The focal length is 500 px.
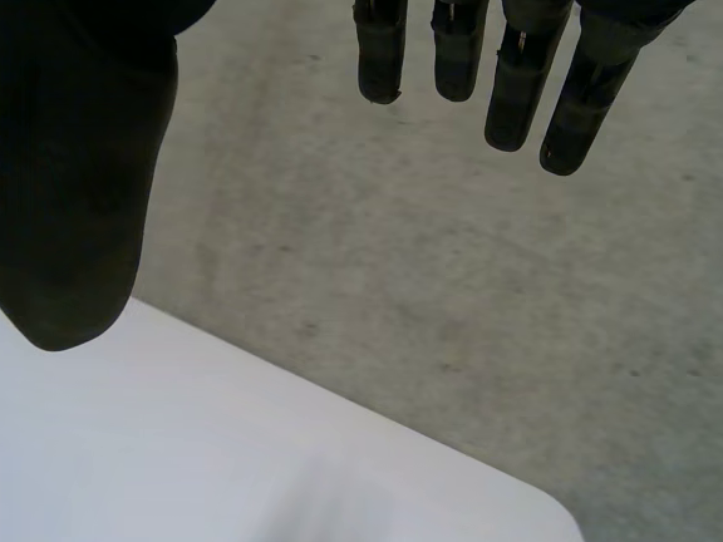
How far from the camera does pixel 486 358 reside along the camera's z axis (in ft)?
2.27

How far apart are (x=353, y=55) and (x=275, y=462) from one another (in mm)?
516

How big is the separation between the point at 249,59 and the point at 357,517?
0.59 meters

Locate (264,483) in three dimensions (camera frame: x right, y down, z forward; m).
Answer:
(-0.099, 0.217, 0.503)

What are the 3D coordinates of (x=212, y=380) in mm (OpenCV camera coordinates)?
(-191, 141, 636)

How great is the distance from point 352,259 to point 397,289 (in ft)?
0.25

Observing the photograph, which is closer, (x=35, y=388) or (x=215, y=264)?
(x=35, y=388)

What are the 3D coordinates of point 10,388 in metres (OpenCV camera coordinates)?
(-0.351, 0.118, 0.490)

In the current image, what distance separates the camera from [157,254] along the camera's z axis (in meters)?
0.74

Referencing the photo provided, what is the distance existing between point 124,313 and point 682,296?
0.76m

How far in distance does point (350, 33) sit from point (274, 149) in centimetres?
18.5

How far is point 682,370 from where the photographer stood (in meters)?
0.65

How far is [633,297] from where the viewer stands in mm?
647

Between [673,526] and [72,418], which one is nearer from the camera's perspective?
[72,418]

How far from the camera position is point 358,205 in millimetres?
684

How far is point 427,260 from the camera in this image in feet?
2.24

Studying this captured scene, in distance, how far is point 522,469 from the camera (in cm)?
70.7

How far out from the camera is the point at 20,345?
21.73 inches

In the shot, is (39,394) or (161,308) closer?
(39,394)

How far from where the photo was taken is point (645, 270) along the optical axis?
639 millimetres

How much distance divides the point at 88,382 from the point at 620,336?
660mm
